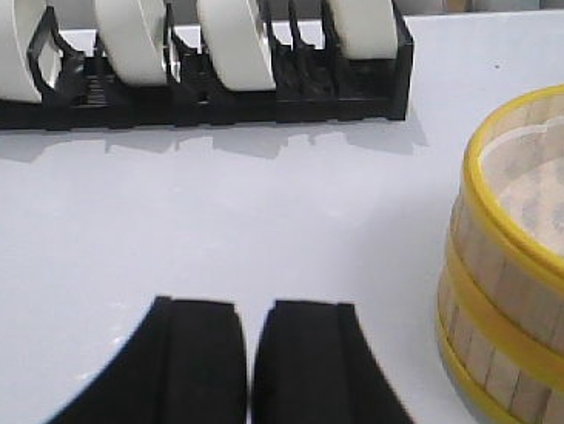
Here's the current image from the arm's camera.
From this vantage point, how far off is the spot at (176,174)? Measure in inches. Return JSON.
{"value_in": 25.2}
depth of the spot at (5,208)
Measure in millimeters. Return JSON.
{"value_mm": 601}
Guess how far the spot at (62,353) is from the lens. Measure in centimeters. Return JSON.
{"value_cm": 48.3}
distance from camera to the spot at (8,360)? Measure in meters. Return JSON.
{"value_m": 0.479}
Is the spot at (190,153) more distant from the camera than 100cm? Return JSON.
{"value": false}
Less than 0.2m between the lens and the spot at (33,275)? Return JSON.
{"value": false}
